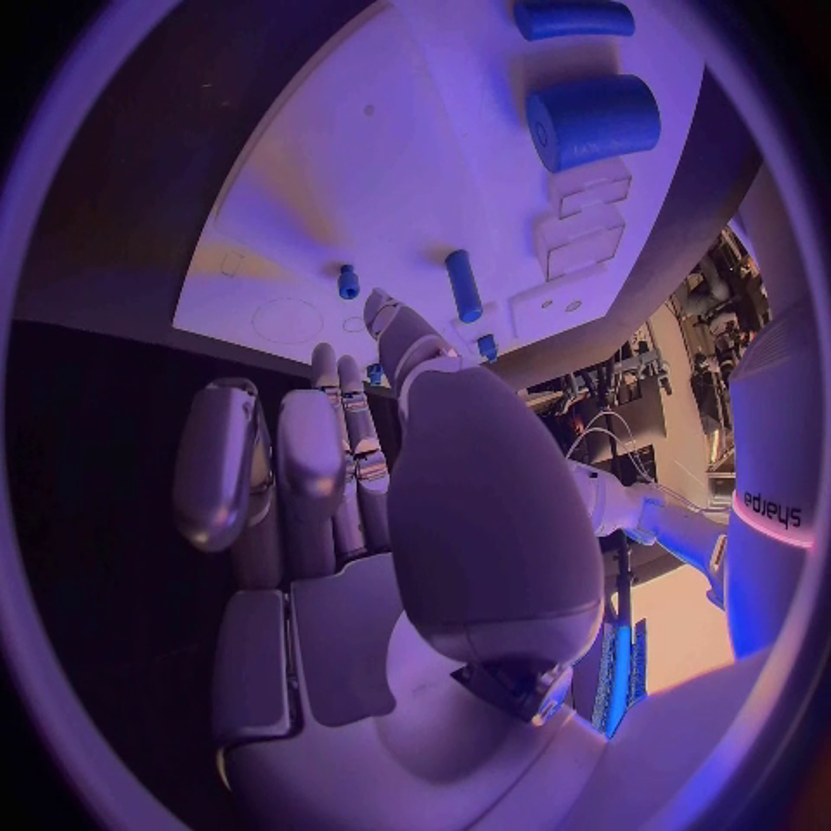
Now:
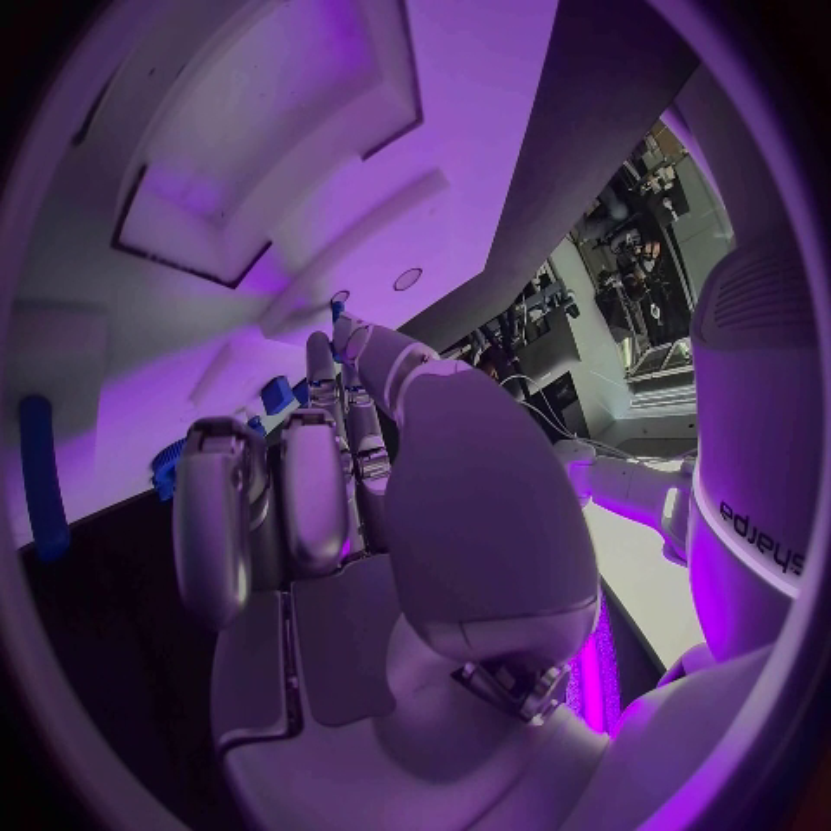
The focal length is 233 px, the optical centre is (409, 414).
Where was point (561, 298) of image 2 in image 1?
[656, 369]
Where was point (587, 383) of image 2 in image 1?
[668, 468]
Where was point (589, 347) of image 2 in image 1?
[676, 429]
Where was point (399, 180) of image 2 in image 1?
[590, 264]
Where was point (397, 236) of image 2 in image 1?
[580, 285]
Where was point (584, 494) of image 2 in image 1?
[648, 528]
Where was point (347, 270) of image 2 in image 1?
[558, 292]
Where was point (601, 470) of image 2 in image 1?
[667, 512]
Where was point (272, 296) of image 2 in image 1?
[527, 289]
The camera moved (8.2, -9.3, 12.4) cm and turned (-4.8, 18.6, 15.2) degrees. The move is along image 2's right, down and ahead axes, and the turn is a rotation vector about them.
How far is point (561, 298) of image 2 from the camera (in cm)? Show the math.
In image 1: (656, 369)
Lens distortion: too large to triangulate
Depth ~ 131.0 cm
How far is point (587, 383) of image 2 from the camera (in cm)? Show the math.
In image 1: (668, 468)
Lens distortion: too large to triangulate
Depth ~ 255.3 cm
